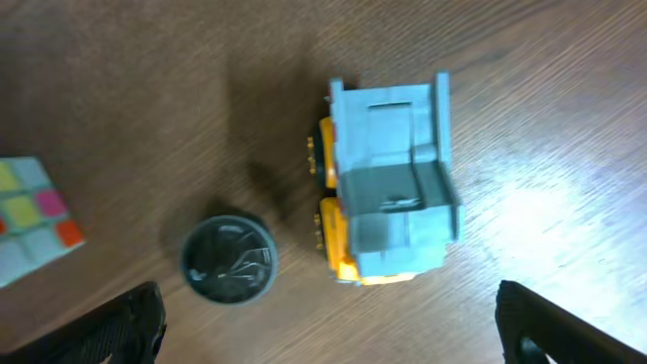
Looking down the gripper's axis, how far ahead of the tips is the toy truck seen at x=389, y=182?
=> Estimated 48 millimeters.
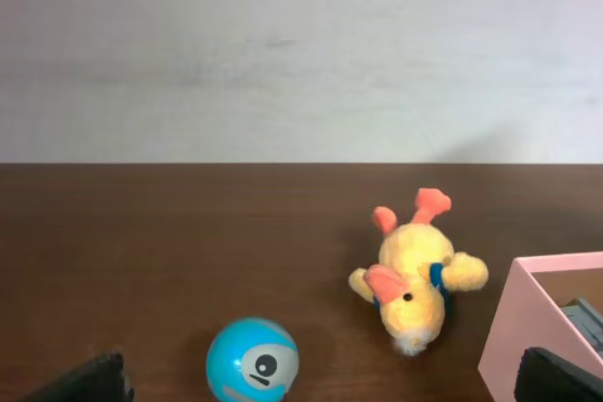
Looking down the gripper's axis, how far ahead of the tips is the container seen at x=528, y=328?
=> Estimated 115 millimeters.
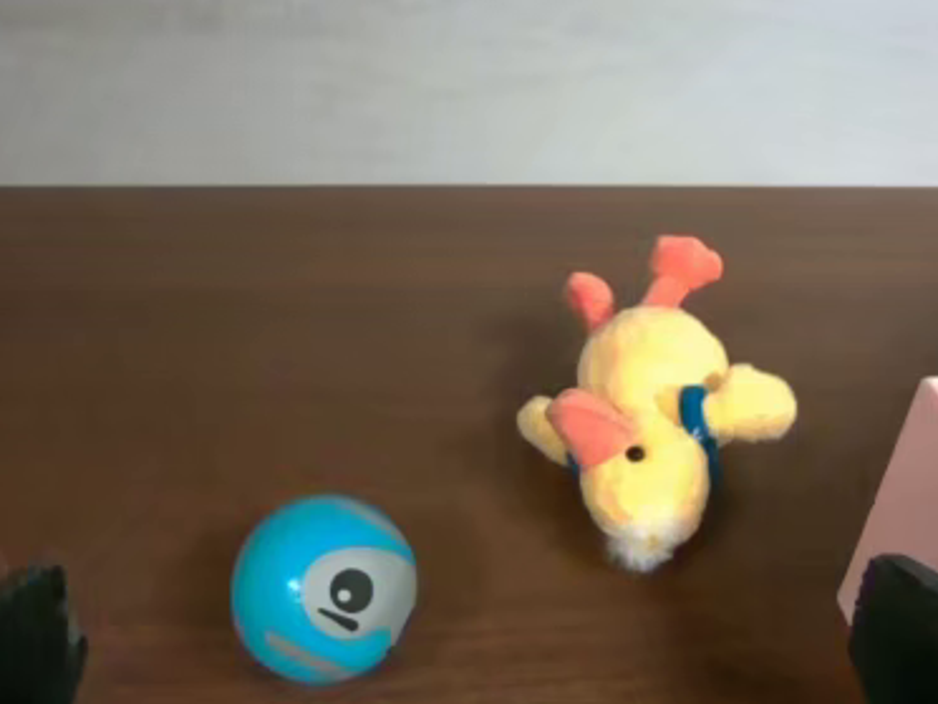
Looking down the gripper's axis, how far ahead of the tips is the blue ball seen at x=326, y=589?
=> Estimated 109 millimeters.
